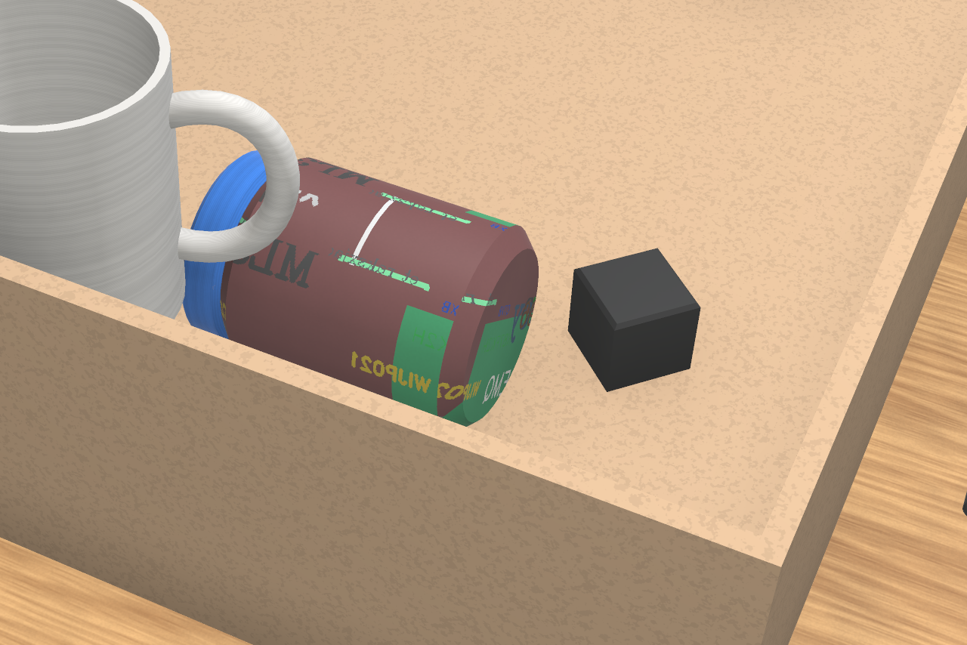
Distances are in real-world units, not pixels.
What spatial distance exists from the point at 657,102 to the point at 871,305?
0.899ft

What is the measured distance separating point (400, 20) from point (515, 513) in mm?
376

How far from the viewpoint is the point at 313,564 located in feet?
1.48

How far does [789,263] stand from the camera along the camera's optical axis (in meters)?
0.62

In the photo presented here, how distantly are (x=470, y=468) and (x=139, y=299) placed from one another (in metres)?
0.15

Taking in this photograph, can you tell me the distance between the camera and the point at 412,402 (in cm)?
52.1

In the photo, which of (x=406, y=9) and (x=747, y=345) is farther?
(x=406, y=9)

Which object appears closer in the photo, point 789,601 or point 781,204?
point 789,601

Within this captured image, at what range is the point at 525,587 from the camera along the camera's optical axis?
16.39 inches

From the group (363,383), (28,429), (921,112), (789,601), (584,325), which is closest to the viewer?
(789,601)

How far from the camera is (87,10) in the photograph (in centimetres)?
49.7

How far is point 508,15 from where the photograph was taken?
734 millimetres

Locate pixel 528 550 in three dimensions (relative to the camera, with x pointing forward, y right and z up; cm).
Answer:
(40.6, 1.1, -5.6)

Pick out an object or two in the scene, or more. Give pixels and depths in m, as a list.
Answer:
- mug [117,158]: 0.460 m
- jar [372,287]: 0.512 m

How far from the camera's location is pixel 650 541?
0.38 meters

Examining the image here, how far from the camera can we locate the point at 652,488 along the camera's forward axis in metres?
0.54

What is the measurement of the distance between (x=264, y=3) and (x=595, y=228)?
7.96 inches

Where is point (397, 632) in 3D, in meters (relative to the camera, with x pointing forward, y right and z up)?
(0.455, -0.023, -0.085)
